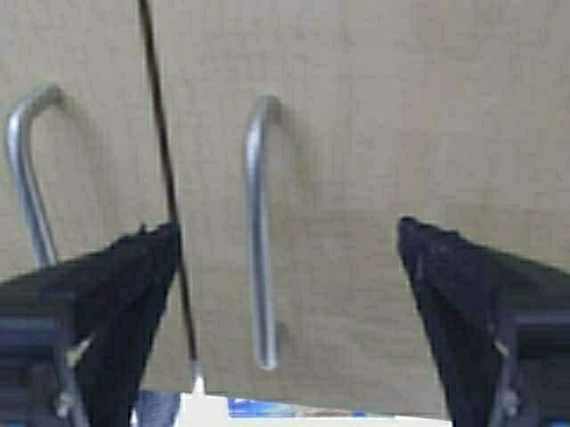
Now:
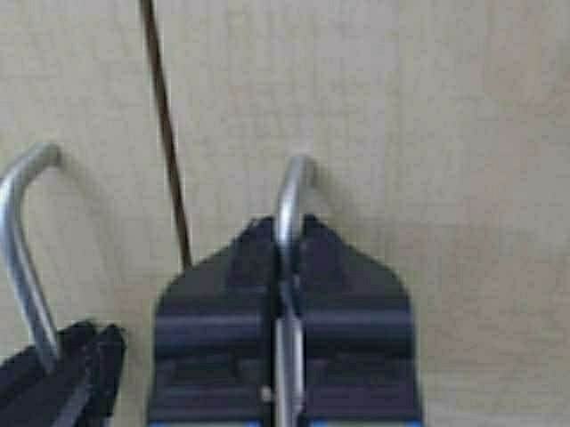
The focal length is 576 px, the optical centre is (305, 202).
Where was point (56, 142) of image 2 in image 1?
[57, 85]
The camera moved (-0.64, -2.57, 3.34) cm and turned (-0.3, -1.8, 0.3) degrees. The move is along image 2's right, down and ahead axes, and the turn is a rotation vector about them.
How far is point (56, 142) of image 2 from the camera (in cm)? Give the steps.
In image 1: (57, 85)
Lens distortion: small
Without the rotation = (57, 85) rotated by (0.3, 1.8, -0.3) degrees = (77, 85)
Shift in y = 85 - 142 = -57 px
Pixels from centre = 85 - 202 = -117 px
Depth = (focal length * move down - pixels from centre * move ahead) / shift = (576 * (-2.57) - (-117) * 3.34) / (-57) = (-1480.32 - (-390.78)) / (-57) = -1089.54 / (-57) = 19.1 cm
